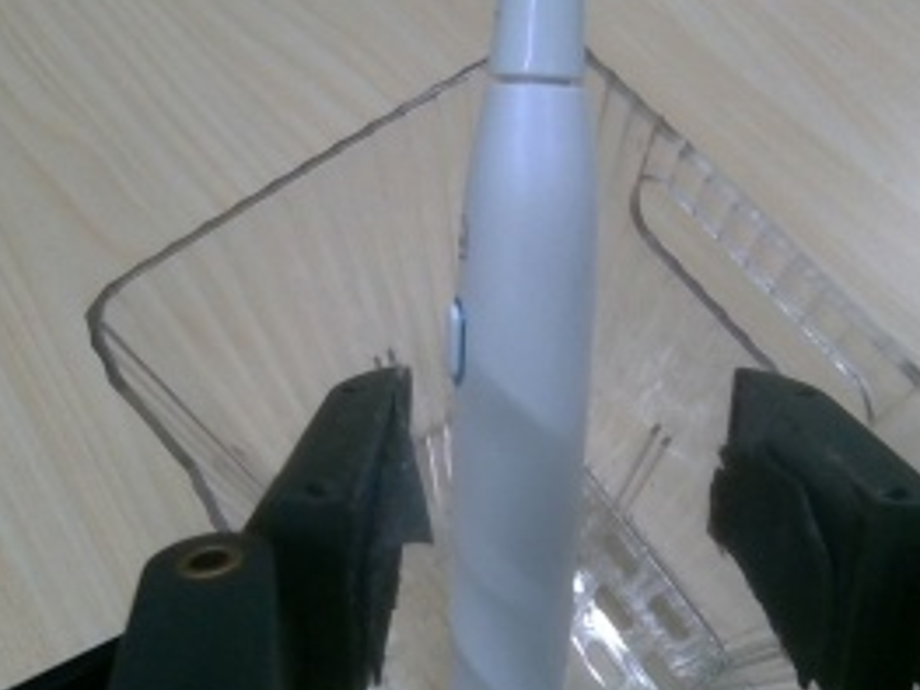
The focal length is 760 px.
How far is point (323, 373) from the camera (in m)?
0.158
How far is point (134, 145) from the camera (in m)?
0.260
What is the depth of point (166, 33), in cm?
28.5
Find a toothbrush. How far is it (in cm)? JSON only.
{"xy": [529, 232], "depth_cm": 8.8}
